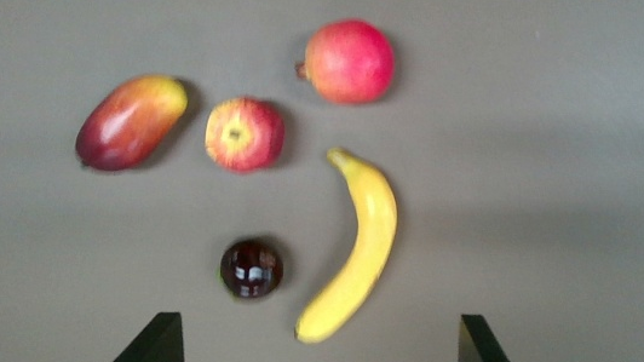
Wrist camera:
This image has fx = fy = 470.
The left/right gap between the gripper fingers and the apple measures 8.2cm left.
In the wrist camera view, aligning the jaws with the red-yellow mango takes a move of 19.2cm left and 7.7cm up.
The forward distance from the fingertips along the approach axis to the dark glossy round fruit at (x=252, y=269) is 26.7cm.
My fingers reach the pinkish-red round fruit at (x=349, y=59) once I move 0.9cm right, 12.7cm up and 23.7cm forward.
The lateral move that lines the hand up with the yellow banana is 1.6cm right.
To be level with the apple, the gripper must still advance 25.2cm.
The side-to-side move that centers the gripper on the dark glossy round fruit at (x=252, y=269) is 8.1cm left.
The approach-axis offset between the TCP and the red-yellow mango is 27.1cm.
